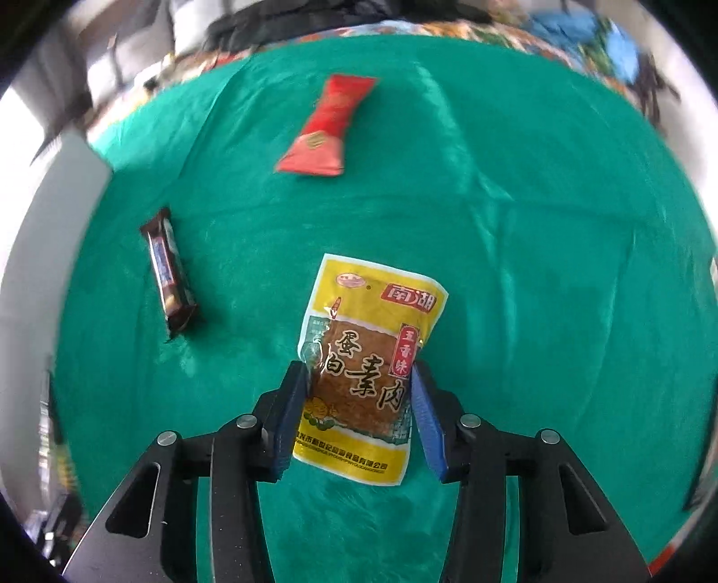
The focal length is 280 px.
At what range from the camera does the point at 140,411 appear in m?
0.140

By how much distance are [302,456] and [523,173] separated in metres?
0.236

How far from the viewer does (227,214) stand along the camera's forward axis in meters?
0.181

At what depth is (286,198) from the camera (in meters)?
0.179

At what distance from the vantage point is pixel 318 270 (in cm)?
15.6

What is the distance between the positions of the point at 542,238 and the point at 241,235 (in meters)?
0.202

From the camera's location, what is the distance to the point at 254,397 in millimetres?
139

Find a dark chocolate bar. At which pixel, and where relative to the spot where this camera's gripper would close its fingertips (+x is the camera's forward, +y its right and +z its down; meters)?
[169, 273], offset (0.024, -0.124, -0.052)

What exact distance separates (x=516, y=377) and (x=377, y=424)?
0.259 feet

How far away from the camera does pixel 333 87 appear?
0.193 m

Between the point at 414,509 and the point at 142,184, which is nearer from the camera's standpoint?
the point at 414,509

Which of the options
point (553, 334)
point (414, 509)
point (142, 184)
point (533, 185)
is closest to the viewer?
point (414, 509)

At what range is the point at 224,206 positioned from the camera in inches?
7.26

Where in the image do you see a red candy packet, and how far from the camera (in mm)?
(327, 130), 174 mm

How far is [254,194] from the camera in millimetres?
184

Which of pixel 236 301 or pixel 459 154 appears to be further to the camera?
pixel 459 154

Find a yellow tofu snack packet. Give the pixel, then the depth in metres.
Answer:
(368, 358), 0.127 metres

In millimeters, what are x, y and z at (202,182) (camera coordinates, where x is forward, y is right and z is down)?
(198, -131, -98)

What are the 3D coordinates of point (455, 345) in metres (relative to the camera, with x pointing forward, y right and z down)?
(0.137, 0.052, 0.025)

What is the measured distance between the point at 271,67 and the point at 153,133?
0.611 ft
